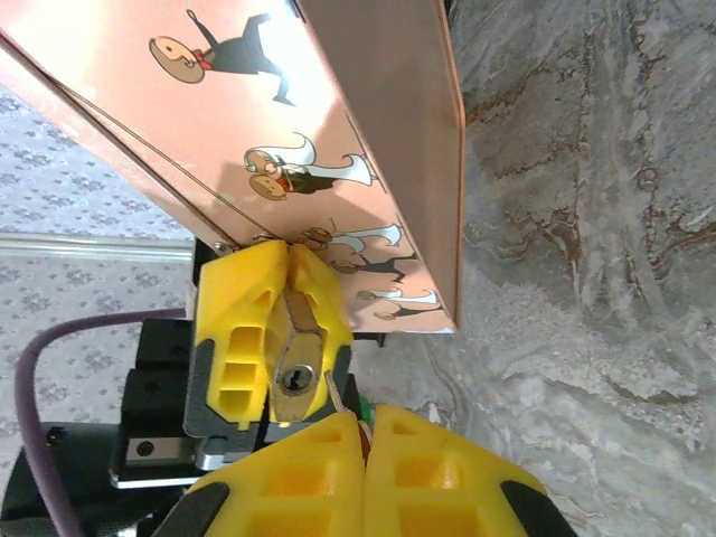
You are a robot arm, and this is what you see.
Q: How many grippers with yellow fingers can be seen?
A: Two grippers
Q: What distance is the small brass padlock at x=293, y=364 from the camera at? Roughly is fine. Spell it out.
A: Twelve centimetres
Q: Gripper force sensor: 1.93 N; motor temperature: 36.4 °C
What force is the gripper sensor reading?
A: The gripper force sensor reads 1.93 N.
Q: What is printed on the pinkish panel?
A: It has cartoon people on it, some in dark suits and some in white dresses.
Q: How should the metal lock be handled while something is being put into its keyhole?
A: Hold its body firmly so it can't twist, and keep the keyhole uncovered.
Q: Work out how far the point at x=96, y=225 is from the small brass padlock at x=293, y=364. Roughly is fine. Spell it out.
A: Ninety-one centimetres
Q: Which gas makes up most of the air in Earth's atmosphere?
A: Nitrogen
